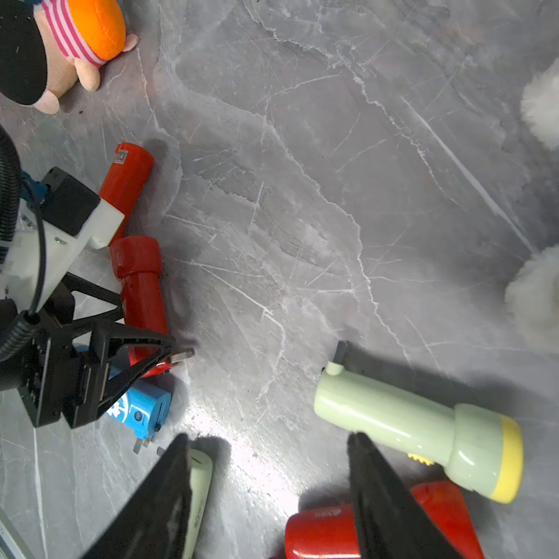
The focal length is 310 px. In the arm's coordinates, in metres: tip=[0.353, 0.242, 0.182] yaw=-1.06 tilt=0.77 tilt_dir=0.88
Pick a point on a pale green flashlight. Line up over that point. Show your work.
Pale green flashlight: pixel (414, 431)
Spot straight below the gripper: (327, 398)
Gap right in the picture ≈ 0.054 m
Gap up in the picture ≈ -0.016 m
Picture right, in the arm's axes = (cos(yaw), sin(yaw)) = (cos(-1.06), sin(-1.06)) = (0.489, -0.872)
Picture up, in the arm's axes = (-sin(yaw), cos(yaw)) = (0.872, 0.489)
Move = gap right * picture right + gap up * picture up = 0.054 * (0.489, -0.872) + (-0.016) * (0.872, 0.489) = (0.012, -0.055) m
Goal = tip + move = (0.353, 0.242) + (0.012, -0.055) = (0.365, 0.187) m
Length of the move = sqrt(0.012^2 + (-0.055)^2) = 0.056 m
Lined up before the move (within 0.02 m)? 0.056 >= 0.02, so no
